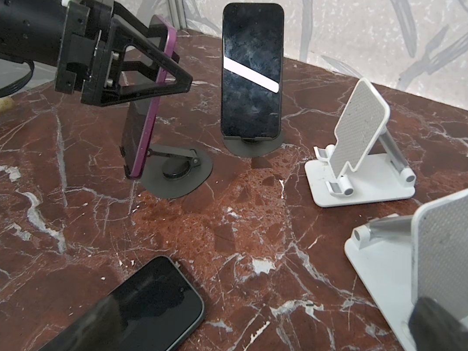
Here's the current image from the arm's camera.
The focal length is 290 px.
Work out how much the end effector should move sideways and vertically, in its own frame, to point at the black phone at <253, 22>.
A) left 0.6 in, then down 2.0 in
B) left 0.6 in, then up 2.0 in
B
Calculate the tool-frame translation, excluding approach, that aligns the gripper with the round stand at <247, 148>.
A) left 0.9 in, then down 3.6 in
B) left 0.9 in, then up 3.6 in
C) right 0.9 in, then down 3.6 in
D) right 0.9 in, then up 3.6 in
A
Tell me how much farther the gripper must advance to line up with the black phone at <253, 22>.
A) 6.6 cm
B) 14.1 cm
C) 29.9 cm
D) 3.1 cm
C
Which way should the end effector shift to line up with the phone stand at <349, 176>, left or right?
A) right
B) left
A
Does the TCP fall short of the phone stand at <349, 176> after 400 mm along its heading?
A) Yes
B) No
B
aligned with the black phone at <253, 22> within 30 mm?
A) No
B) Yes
A
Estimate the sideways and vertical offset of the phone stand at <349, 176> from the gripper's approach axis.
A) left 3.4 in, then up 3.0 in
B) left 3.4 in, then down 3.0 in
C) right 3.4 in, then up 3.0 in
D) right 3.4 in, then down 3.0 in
D
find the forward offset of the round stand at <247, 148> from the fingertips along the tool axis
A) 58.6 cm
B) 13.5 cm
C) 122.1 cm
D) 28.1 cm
D
